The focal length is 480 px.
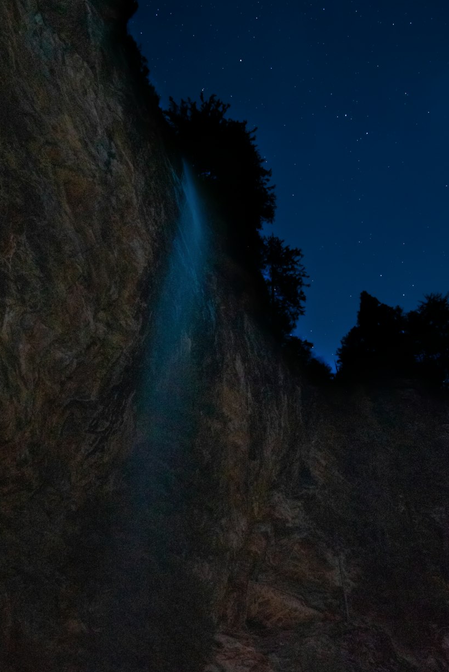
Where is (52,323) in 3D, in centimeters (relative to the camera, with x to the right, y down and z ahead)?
(-367, -26, 1041)

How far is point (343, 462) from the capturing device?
19333 millimetres

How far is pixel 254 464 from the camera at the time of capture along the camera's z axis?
55.5ft

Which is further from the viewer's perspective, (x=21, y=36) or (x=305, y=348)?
(x=305, y=348)

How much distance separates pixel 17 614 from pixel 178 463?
18.2ft

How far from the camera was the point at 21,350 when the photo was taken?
9757 mm

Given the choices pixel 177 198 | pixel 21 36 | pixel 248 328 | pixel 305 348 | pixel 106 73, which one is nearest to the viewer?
pixel 21 36

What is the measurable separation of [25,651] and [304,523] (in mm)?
9963

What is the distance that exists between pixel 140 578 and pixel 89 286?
7632 mm

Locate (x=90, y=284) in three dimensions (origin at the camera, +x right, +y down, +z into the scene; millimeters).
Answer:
(-3138, -1204, 11454)

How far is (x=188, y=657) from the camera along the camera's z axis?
40.8 feet

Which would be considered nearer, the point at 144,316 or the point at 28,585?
the point at 28,585

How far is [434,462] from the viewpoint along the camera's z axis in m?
19.3

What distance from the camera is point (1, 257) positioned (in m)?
9.26

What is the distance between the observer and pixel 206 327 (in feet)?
53.7

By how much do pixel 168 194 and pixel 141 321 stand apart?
465 cm

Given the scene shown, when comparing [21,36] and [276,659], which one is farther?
[276,659]

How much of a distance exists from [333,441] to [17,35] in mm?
16978

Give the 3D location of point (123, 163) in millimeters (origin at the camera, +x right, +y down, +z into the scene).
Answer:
(-2635, -4493, 12859)

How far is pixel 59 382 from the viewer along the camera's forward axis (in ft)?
35.2

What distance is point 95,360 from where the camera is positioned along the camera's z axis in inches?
456

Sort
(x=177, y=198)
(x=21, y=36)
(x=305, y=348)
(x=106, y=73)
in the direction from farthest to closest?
1. (x=305, y=348)
2. (x=177, y=198)
3. (x=106, y=73)
4. (x=21, y=36)

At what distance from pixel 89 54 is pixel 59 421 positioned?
8.88 metres
